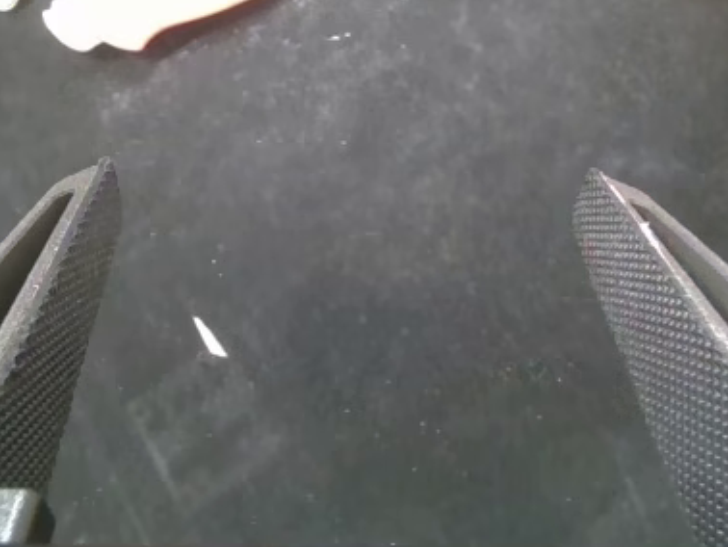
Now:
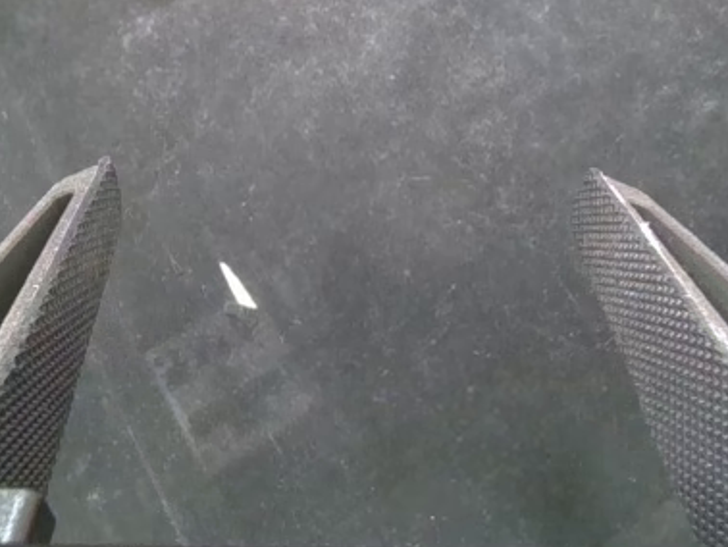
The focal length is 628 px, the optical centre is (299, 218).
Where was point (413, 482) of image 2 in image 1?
[374, 512]
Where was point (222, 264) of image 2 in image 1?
[195, 318]
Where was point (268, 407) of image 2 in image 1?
[241, 449]
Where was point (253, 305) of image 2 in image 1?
[224, 354]
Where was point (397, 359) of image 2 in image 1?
[356, 399]
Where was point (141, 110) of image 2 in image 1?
[118, 179]
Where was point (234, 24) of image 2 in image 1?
[201, 98]
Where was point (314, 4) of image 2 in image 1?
[273, 80]
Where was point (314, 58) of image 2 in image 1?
[275, 128]
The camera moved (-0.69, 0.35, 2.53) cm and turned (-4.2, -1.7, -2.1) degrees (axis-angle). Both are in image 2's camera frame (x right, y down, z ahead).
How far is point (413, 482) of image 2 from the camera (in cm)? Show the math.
In image 1: (374, 512)
Lens distortion: small
Corrected for the turn = (374, 512) rotated by (4.2, 1.7, 2.1) degrees = (381, 461)
Parallax in x = 381 - 413 = -32 px
Pixels from centre = 381 - 299 = 82 px
Depth = (focal length · move right - pixels from centre · move ahead) / parallax = (628 · (-0.69) - 82 · 2.53) / (-32) = (-433.32 - 207.46) / (-32) = -640.78 / (-32) = 20.0 cm
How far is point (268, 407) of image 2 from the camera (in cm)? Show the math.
In image 1: (241, 449)
Lens distortion: small
Corrected for the turn = (241, 449) rotated by (4.2, 1.7, 2.1) degrees = (254, 396)
Parallax in x = 254 - 268 = -14 px
Pixels from centre = 254 - 299 = -45 px
Depth = (focal length · move right - pixels from centre · move ahead) / parallax = (628 · (-0.69) - (-45) · 2.53) / (-14) = (-433.32 - (-113.85)) / (-14) = -319.47 / (-14) = 22.8 cm
